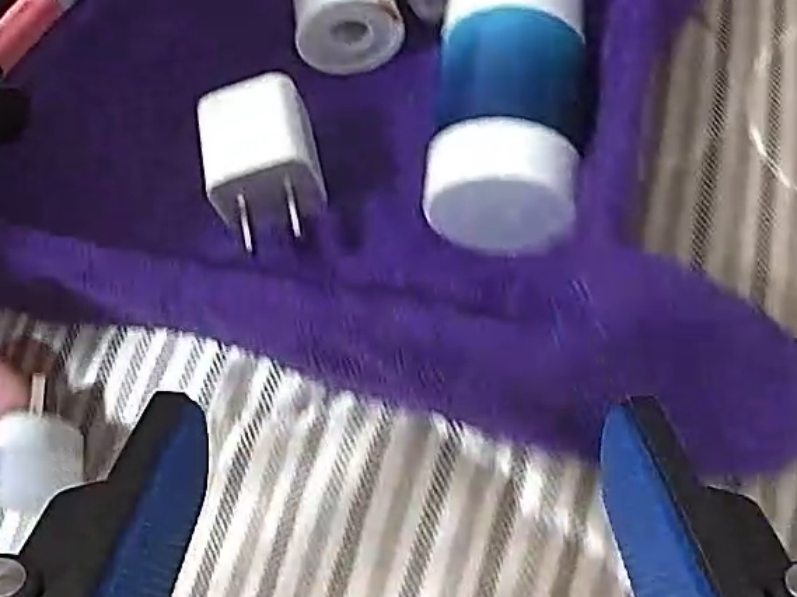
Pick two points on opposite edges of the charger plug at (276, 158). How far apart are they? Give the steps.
Actual size ≈ 2.9 cm
Edges: (204, 181), (316, 146)
Size in pixels = √((316 - 204)² + (181 - 146)²) = 117 px
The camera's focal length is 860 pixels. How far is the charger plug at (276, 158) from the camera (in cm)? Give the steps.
Depth = focal length · actual size / size in pixels = 860 · 2.9 / 117 = 21.3 cm
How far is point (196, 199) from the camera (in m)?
0.24
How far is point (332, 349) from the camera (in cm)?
18.0
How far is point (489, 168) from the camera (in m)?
0.18
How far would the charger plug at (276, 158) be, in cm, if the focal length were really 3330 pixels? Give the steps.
Depth = focal length · actual size / size in pixels = 3330 · 2.9 / 117 = 82.5 cm
